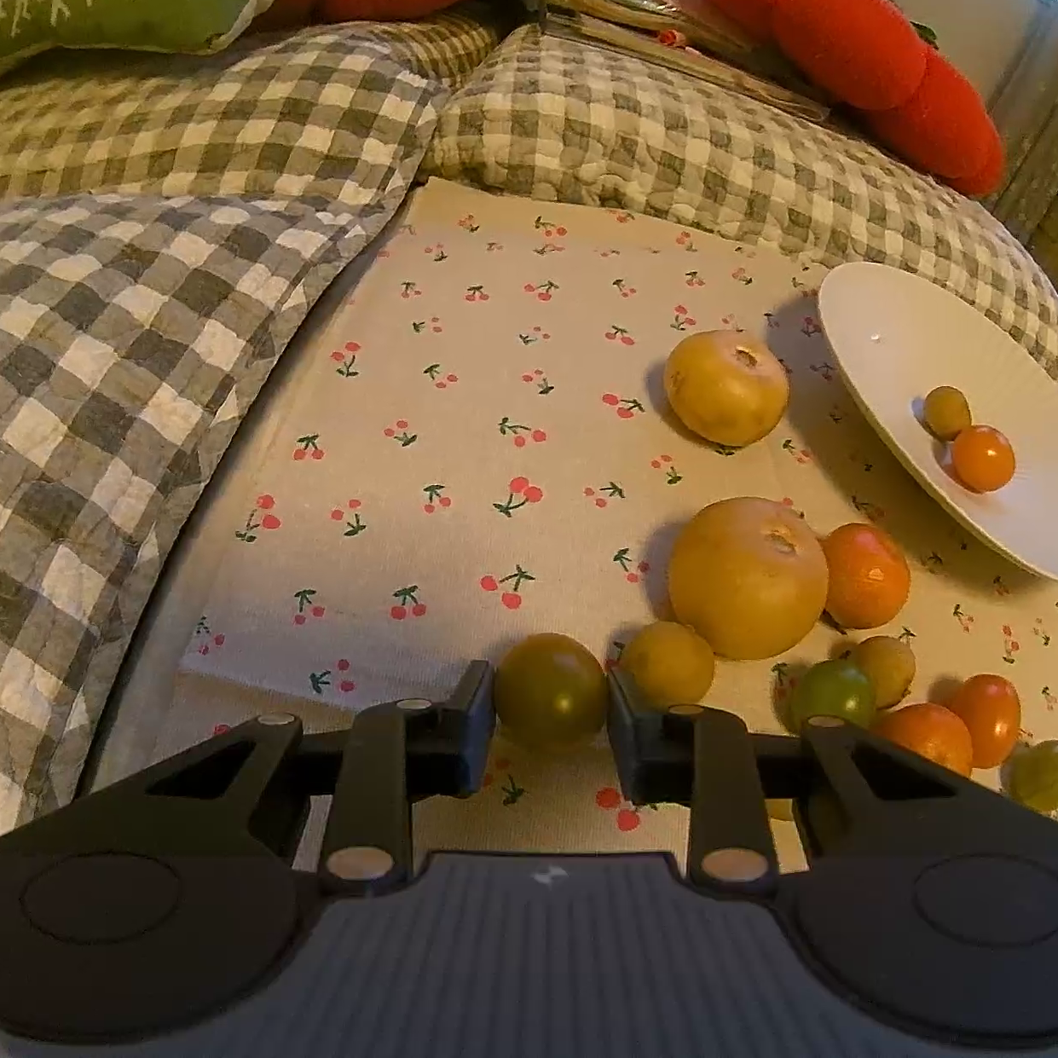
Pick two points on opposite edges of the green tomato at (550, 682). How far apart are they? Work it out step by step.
Real span ≈ 2.9 cm
Edges: (550, 633), (550, 748)
Span in pixels = 748 - 633 = 115 px
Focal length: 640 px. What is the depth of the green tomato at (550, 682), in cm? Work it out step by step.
Depth = focal length · real span / span in pixels = 640 · 2.9 / 115 = 16.1 cm
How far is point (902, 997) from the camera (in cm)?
3.7
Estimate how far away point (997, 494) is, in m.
0.271
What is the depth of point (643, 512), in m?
0.226
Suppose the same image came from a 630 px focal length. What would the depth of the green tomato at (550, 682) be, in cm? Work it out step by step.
Depth = focal length · real span / span in pixels = 630 · 2.9 / 115 = 15.9 cm
